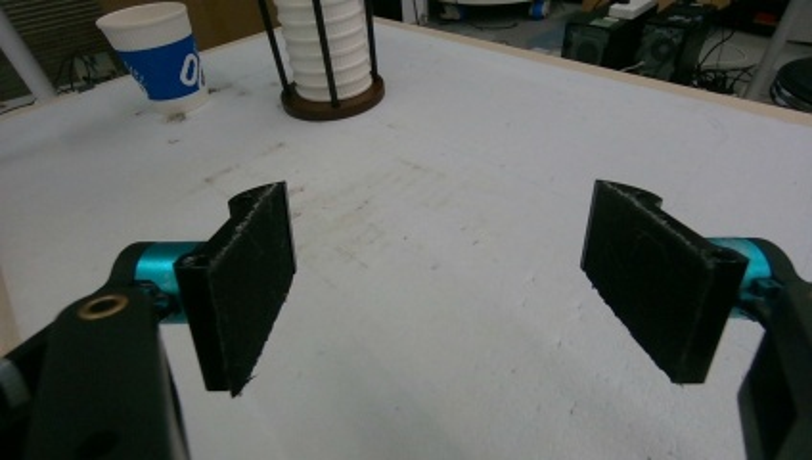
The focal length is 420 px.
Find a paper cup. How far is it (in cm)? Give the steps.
Location: (148, 29)
Edges: (126, 68), (196, 49)
Size in pixels = sqrt((196 - 126)^2 + (68 - 49)^2) = 73 px
True size ≈ 6.7 cm
Distance = focal length * true size / size in pixels = 420 * 6.7 / 73 = 38.5 cm
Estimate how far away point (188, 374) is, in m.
0.20
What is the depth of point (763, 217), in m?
0.26
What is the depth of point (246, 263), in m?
0.08
